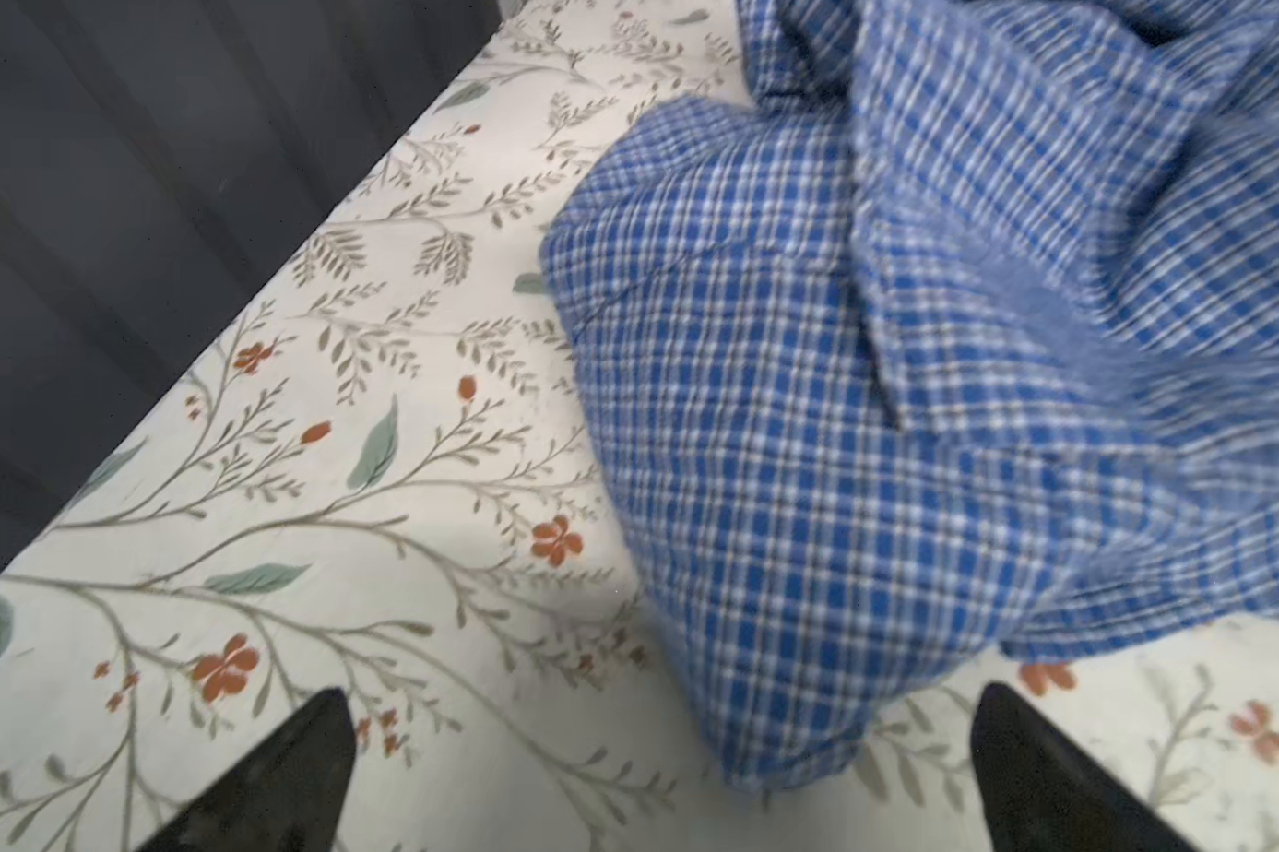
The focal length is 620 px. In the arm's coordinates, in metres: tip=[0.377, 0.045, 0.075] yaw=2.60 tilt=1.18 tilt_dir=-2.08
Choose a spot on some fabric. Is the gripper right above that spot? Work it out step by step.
Fabric: at (1020, 434)
Where the gripper would land: (675, 796)
Error right in the picture: about 0.065 m
Error up in the picture: about 0.039 m
Picture right, in the arm's axes = (cos(yaw), sin(yaw)) = (cos(2.60), sin(2.60)) = (-0.857, 0.516)
Picture up, in the arm's axes = (-sin(yaw), cos(yaw)) = (-0.516, -0.857)
Move = error right * picture right + error up * picture up = 0.065 * (-0.857, 0.516) + 0.039 * (-0.516, -0.857) = (-0.076, 0.000) m
Target = tip + move = (0.377, 0.045) + (-0.076, 0.000) = (0.301, 0.045) m
Length of the move = sqrt((-0.076)^2 + 0.000^2) = 0.076 m
Lined up (within 0.02 m)? 0.076 >= 0.02, so no
